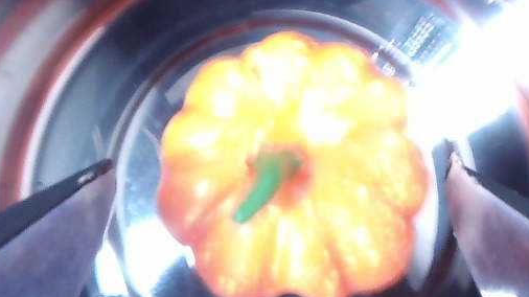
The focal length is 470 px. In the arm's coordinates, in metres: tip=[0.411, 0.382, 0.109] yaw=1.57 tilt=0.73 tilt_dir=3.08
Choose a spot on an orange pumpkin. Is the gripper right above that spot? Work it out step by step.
Orange pumpkin: at (293, 181)
Going straight down, the gripper lands at: (281, 172)
Offset right in the image ≈ 0.001 m
Offset up in the image ≈ -0.005 m
Image right, in the arm's axes = (cos(yaw), sin(yaw)) = (cos(1.57), sin(1.57)) = (0.001, 1.000)
Image up, in the arm's axes = (-sin(yaw), cos(yaw)) = (-1.000, 0.001)
Move = offset right × image right + offset up × image up = 0.001 × (0.001, 1.000) + (-0.005) × (-1.000, 0.001) = (0.005, 0.001) m
Goal = tip + move = (0.411, 0.382) + (0.005, 0.001) = (0.416, 0.383) m
Distance to move = √(0.005² + 0.001²) = 0.005 m
Lined up (within 0.02 m)? 0.005 < 0.02, so yes
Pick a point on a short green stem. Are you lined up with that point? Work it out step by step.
Short green stem: at (275, 166)
Going straight down, the gripper lands at: (281, 172)
Offset right in the image ≈ -0.003 m
Offset up in the image ≈ -0.003 m
Image right, in the arm's axes = (cos(yaw), sin(yaw)) = (cos(1.57), sin(1.57)) = (0.001, 1.000)
Image up, in the arm's axes = (-sin(yaw), cos(yaw)) = (-1.000, 0.001)
Move = offset right × image right + offset up × image up = -0.003 × (0.001, 1.000) + (-0.003) × (-1.000, 0.001) = (0.003, -0.003) m
Goal = tip + move = (0.411, 0.382) + (0.003, -0.003) = (0.414, 0.379) m
Distance to move = √(0.003² + (-0.003)²) = 0.004 m
Lined up (within 0.02 m)? 0.004 < 0.02, so yes
